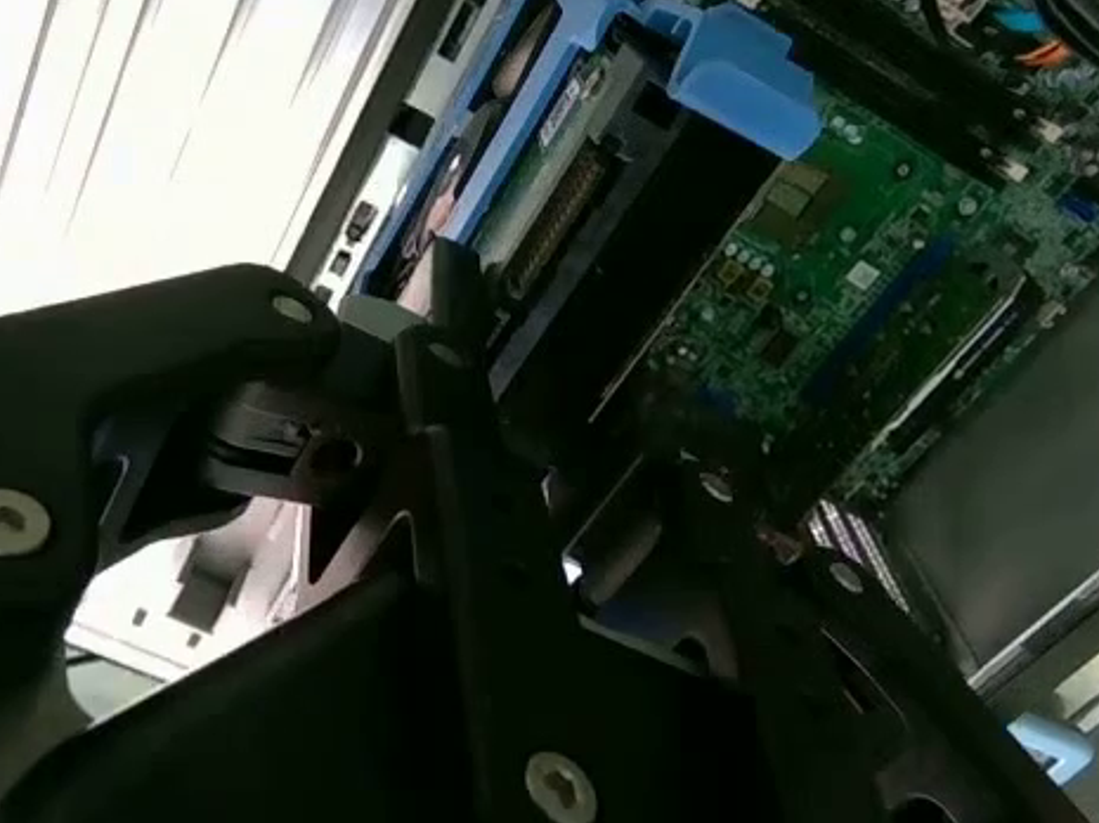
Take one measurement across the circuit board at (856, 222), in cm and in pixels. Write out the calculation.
True size: about 21.4 cm
Endpoints: (712, 405), (1004, 36)
Size in pixels = sqrt((1004 - 712)^2 + (405 - 36)^2) = 471 px
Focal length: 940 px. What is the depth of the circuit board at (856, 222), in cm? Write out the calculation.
Depth = focal length * true size / size in pixels = 940 * 21.4 / 471 = 42.7 cm
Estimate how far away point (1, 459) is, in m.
0.074
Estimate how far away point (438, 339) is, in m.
0.119
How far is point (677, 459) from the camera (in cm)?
12.7
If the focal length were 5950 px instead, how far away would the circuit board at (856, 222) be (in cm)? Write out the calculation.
Depth = focal length * true size / size in pixels = 5950 * 21.4 / 471 = 270.3 cm
